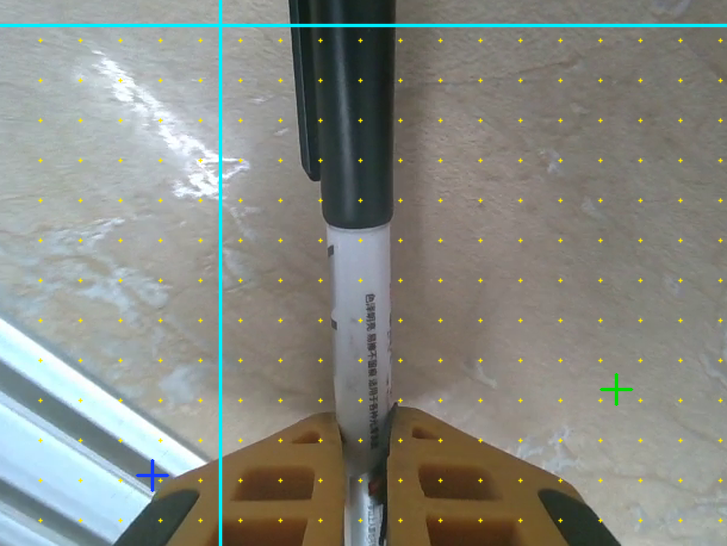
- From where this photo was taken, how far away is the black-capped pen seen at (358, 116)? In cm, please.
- around 6.3 cm
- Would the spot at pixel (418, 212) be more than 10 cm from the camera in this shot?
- no
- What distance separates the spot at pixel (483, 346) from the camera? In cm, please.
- around 9.7 cm
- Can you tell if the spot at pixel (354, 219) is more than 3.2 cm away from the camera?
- yes
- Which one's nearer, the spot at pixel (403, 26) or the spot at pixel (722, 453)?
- the spot at pixel (403, 26)
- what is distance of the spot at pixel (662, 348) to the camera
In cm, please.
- around 9.7 cm
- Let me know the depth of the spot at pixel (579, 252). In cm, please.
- around 8.8 cm
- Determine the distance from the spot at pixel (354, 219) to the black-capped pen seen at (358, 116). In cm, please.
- around 1.5 cm
